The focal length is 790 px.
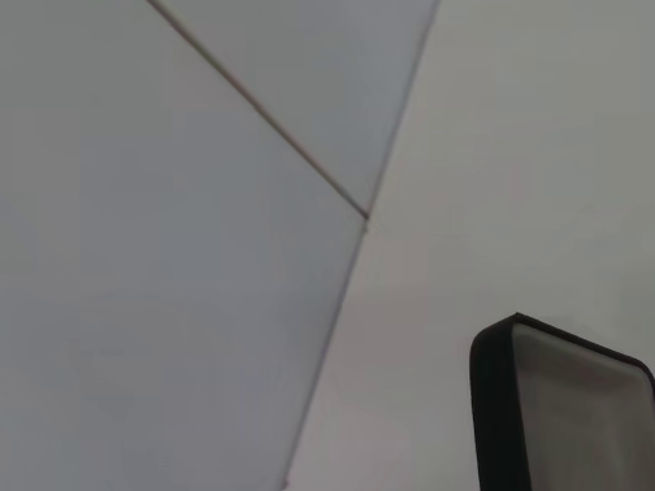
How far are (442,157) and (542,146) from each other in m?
0.055

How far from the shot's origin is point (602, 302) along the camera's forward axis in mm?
305

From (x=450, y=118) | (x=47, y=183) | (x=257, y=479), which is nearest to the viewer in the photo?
(x=47, y=183)

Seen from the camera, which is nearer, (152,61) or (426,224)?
(152,61)

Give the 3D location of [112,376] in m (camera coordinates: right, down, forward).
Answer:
(-0.077, 0.047, 0.283)

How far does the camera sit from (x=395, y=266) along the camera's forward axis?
0.382m

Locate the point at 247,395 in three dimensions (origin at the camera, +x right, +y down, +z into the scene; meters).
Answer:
(-0.034, 0.063, 0.333)

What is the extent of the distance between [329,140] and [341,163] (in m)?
0.013

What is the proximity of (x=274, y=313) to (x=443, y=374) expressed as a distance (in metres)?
0.078

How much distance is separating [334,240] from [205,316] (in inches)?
3.57

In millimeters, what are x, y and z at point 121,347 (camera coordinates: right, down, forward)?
(-75, 37, 287)

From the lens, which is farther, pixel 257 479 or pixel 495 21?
pixel 495 21

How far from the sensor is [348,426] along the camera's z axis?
345mm

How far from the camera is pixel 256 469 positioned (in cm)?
33.4

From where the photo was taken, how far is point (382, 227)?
40.3cm

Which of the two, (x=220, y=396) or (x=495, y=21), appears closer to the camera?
(x=220, y=396)

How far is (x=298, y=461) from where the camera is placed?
0.350 meters

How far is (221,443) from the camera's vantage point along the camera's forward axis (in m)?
0.320

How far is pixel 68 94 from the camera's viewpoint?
281 millimetres

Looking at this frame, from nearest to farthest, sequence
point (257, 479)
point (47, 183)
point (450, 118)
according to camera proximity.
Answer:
point (47, 183), point (257, 479), point (450, 118)

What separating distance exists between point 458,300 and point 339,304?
6.4cm

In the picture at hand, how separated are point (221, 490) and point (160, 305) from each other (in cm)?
8.0

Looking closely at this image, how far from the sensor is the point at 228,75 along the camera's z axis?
342 millimetres
